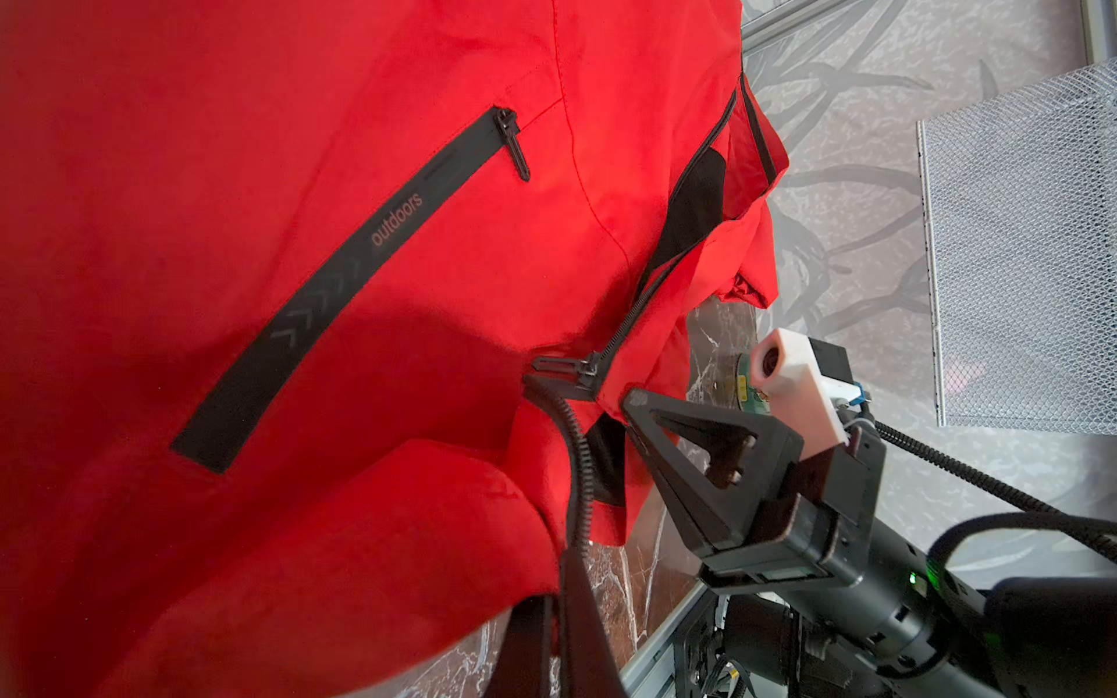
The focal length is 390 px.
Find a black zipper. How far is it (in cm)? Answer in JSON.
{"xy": [223, 423], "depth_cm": 11.1}
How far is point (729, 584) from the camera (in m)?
0.197
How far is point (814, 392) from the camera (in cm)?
21.8
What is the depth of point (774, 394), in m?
0.244
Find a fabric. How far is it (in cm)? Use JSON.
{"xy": [211, 134], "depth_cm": 10.6}
